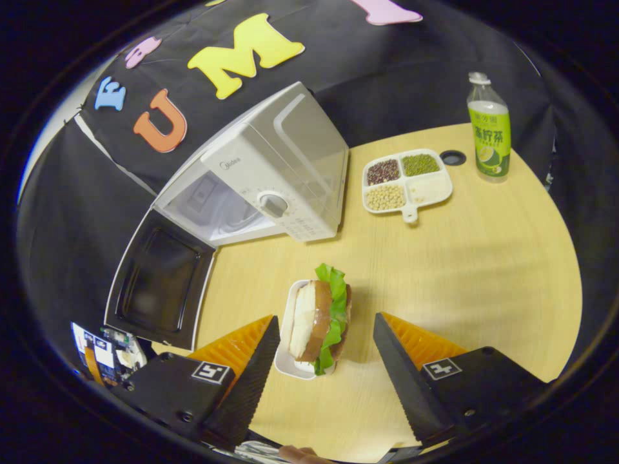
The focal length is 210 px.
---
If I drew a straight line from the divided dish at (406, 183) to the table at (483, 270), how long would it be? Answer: 20.2 centimetres
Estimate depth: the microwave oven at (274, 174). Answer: 23.5 centimetres
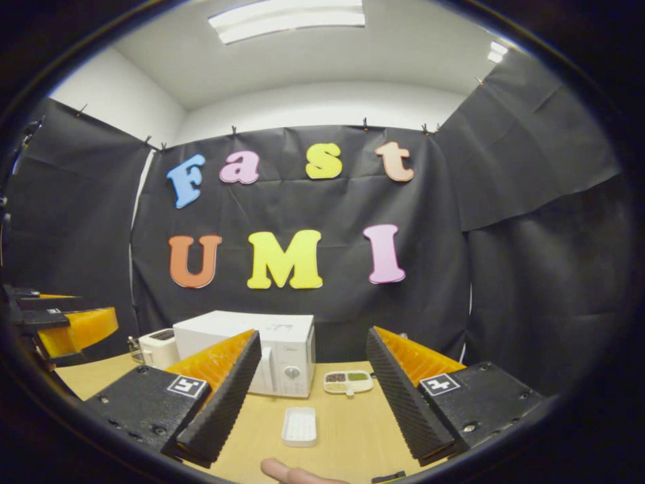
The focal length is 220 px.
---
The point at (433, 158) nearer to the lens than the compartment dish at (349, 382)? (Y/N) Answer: N
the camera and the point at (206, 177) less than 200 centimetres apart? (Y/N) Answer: Y
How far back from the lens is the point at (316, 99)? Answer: 163.0 centimetres
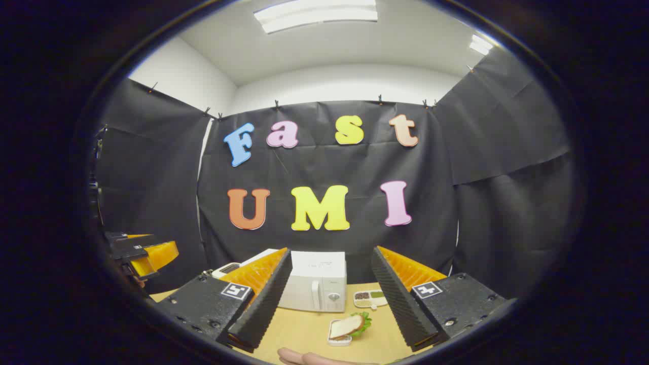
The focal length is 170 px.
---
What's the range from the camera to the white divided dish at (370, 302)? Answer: 52.2 centimetres
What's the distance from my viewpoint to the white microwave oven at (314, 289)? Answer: 43.7 centimetres
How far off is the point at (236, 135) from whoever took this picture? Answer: 103.6 centimetres
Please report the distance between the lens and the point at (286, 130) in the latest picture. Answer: 105.9 centimetres
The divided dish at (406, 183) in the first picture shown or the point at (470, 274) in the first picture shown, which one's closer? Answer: The point at (470, 274) in the first picture shown
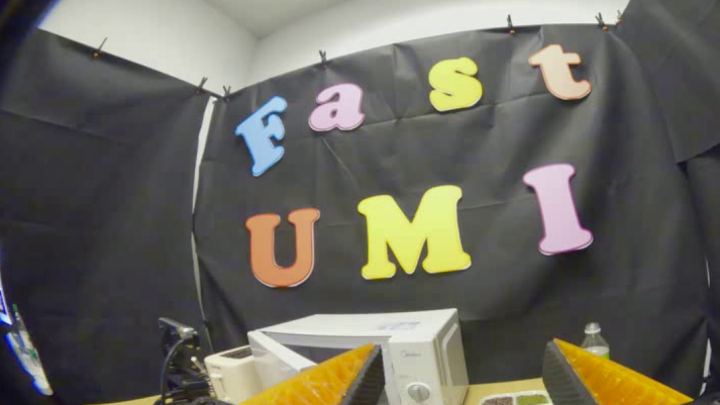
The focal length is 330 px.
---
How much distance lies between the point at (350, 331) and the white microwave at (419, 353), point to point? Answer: 16.2 centimetres
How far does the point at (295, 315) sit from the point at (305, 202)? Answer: 44.8 centimetres
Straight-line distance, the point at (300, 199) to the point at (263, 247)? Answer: 24.2 centimetres
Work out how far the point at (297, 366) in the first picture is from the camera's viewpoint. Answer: 21.6 centimetres
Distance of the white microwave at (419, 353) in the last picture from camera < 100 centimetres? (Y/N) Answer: Y
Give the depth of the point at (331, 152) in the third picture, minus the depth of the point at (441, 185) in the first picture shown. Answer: 75.0 centimetres
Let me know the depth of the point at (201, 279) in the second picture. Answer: 91.5 centimetres
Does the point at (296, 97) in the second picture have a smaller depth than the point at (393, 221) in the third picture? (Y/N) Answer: N
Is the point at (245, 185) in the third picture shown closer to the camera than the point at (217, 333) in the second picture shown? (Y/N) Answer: N
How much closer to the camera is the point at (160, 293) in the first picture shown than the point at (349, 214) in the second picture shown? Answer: 63.2 centimetres
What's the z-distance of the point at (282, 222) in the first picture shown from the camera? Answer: 31.8 centimetres
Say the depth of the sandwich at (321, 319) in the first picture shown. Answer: 14.8 centimetres
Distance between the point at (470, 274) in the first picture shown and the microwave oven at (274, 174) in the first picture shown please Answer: 27.6 centimetres
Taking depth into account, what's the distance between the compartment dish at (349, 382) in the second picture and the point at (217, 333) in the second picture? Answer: 45.1 centimetres
